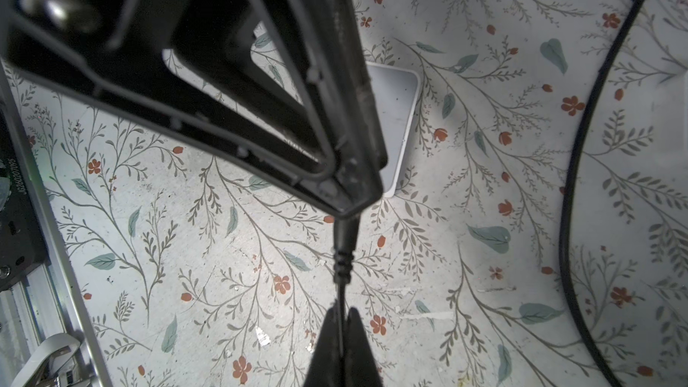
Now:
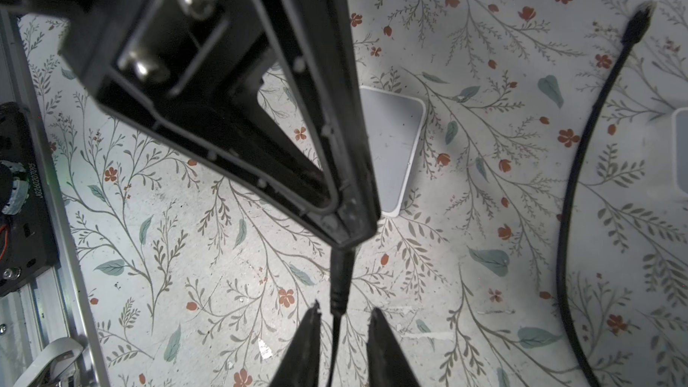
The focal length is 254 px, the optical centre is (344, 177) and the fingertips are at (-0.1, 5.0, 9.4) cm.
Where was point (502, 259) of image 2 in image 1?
[502, 236]
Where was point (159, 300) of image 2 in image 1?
[153, 293]
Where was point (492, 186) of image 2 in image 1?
[491, 160]
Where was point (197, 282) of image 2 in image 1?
[190, 273]
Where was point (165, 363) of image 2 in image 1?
[163, 354]
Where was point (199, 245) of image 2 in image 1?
[190, 235]
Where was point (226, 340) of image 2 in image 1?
[223, 329]
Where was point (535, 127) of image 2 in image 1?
[537, 96]
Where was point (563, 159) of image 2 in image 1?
[566, 129]
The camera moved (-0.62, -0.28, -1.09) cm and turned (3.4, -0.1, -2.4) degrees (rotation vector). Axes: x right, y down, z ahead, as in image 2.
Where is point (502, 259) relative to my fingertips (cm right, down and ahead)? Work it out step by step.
Match in image 1: (502, 236)
Lens distortion: small
Corrected for the turn = (502, 236) rotated by (-3.4, 0.1, 2.4) degrees = (502, 259)
Shift in x = 502 - 502 = 0 px, too small to triangulate
Estimated depth ≈ 21.4 cm
Right of the camera ≈ 13.4 cm
Down from the camera ≈ 6.5 cm
Offset = (right, down, depth) - fingertips = (13.4, 6.5, 21.4) - (-0.1, 5.0, 9.4) = (13.5, 1.5, 12.0) cm
Is that point where the fingertips would close? no
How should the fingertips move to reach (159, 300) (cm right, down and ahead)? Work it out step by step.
Match in image 1: (153, 293)
Lens distortion: small
Corrected for the turn = (153, 293) rotated by (-3.4, 0.1, 2.4) degrees = (143, 303)
Shift in x = 143 - 159 = -16 px
Pixels from centre = 143 - 344 = -201 px
Depth = (focal length * move right - pixels from centre * move ahead) / shift = (254 * (-0.62) - (-201) * (-1.09)) / (-16) = (-157.48 - 219.09) / (-16) = -376.57 / (-16) = 23.5 cm
Right of the camera ≈ -17.1 cm
Down from the camera ≈ 10.7 cm
Offset = (right, down, depth) - fingertips = (-17.1, 10.7, 23.5) - (-0.1, 5.0, 9.4) = (-17.0, 5.7, 14.1) cm
Is that point where the fingertips would close? no
